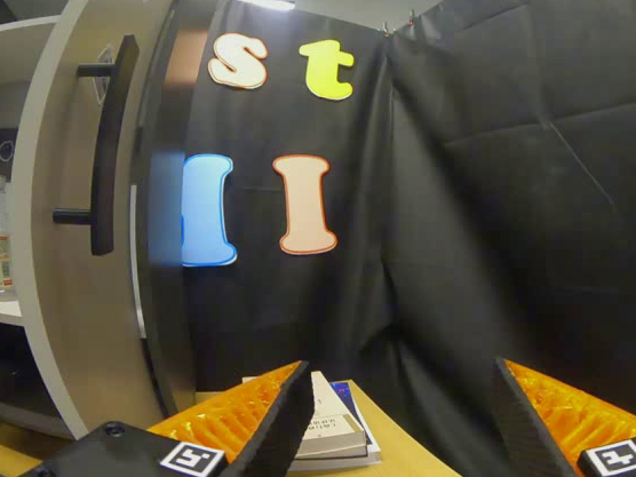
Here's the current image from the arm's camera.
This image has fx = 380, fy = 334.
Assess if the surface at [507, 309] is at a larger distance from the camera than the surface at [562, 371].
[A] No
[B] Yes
B
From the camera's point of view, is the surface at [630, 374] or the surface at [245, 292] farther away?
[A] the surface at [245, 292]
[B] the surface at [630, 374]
A
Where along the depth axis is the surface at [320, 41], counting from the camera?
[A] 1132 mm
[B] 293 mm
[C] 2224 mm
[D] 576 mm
A
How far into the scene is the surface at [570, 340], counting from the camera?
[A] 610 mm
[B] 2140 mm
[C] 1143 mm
A
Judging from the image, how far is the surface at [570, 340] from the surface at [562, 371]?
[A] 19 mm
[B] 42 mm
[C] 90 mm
C
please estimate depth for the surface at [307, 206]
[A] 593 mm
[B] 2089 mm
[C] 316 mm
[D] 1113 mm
D
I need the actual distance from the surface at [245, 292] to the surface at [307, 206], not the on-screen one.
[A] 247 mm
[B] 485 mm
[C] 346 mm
C
